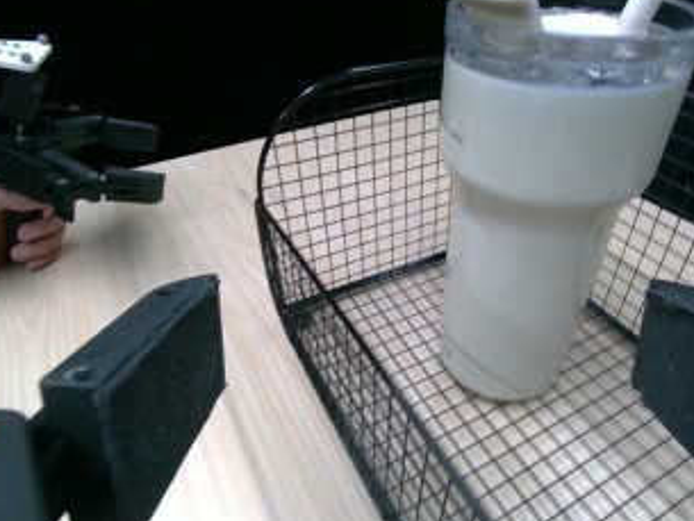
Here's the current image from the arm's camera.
Tell me if the spot at pixel column 504, row 37 is beyond 4 inches from the camera.
yep

Guess how far the spot at pixel column 324, row 472 is from the lens. I need it in inches.
about 10.6 inches

Depth estimate for the spot at pixel column 112, row 233, please. I need it in inches.
about 18.3 inches

Give the depth of the spot at pixel column 581, row 417 relative to the camera. I need it in inches.
about 11.1 inches

I want to know how far the spot at pixel column 347, row 485 is from the camera. I need it in inches.
about 10.3 inches

